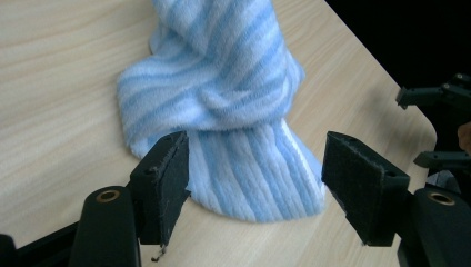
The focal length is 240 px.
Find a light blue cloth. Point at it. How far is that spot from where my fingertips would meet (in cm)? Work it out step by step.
Where the fingertips would meet: pixel (257, 147), depth: about 11.2 cm
Light blue cloth: pixel (211, 88), depth: about 16.7 cm
Ahead = object depth - fingertip depth = 16.7 - 11.2 = 5.5 cm
Right of the fingertips: about -2.6 cm
Down from the fingertips: about -3.8 cm
Distance = sqrt(ahead^2 + right^2 + down^2) = sqrt(5.5^2 + (-2.6)^2 + (-3.8)^2) = 7.2 cm
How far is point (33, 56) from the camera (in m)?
0.17
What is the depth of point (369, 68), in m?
0.37
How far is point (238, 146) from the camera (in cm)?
16.8
